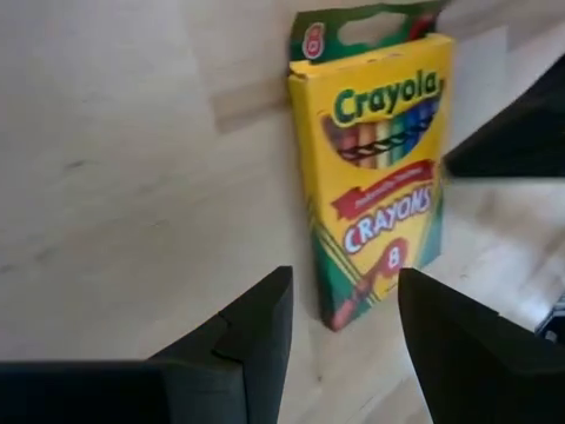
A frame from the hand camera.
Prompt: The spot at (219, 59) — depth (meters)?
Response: 0.099 meters from the camera.

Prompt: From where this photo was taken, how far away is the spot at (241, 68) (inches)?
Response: 4.1 inches.

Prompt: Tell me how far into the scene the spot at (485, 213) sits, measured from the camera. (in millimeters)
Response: The camera is 220 millimeters from the spot at (485, 213).

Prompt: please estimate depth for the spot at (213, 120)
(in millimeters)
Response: The depth is 103 millimeters.

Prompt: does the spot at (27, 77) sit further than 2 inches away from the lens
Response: Yes.

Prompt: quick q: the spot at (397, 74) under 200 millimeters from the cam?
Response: Yes.

